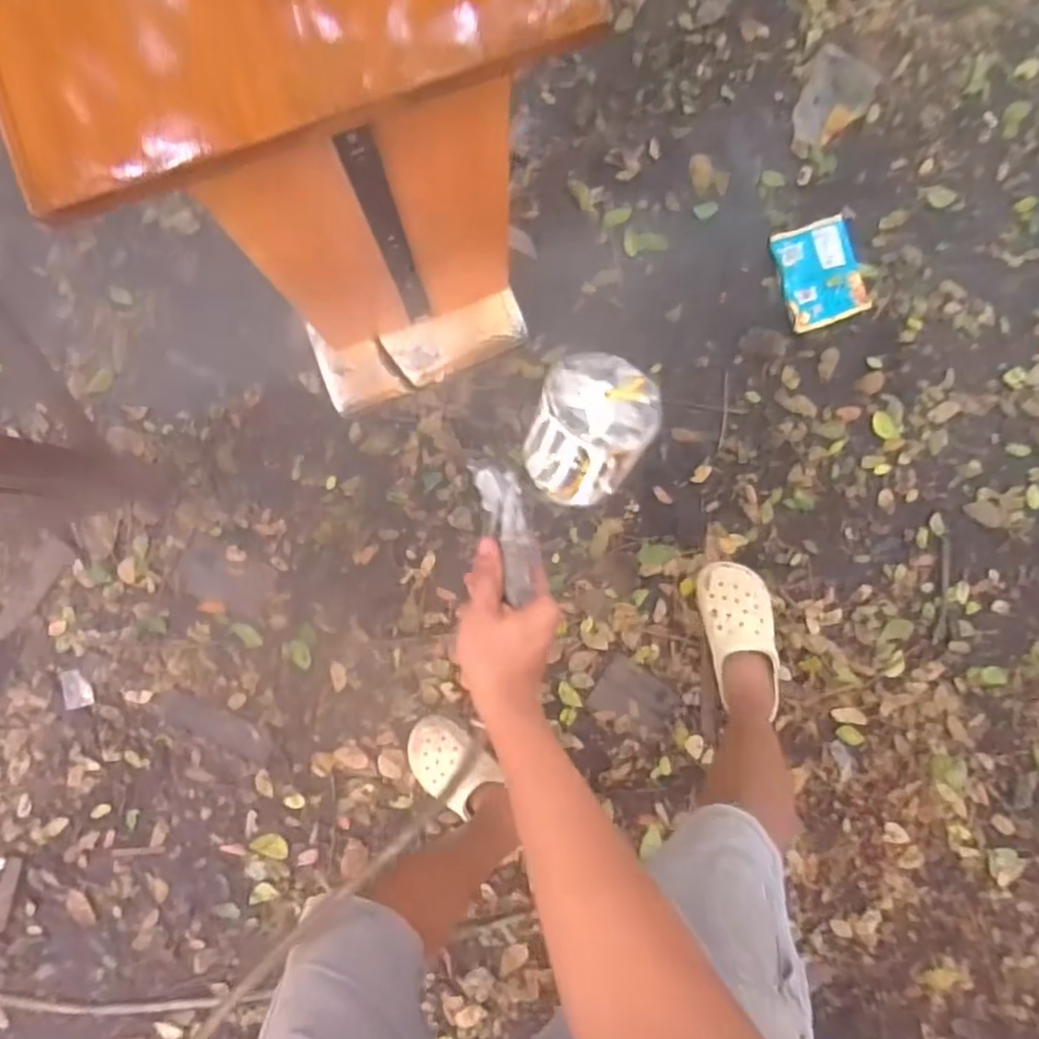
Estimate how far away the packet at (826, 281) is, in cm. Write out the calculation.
Opposite edges: (805, 225), (835, 323)
Actual span: about 17.2 cm
Span in the image = sqrt((835 - 805)^2 + (323 - 225)^2) = 102 px
Focal length: about 680 px
Depth = focal length * actual span / span in the image = 680 * 17.2 / 102 = 114.7 cm
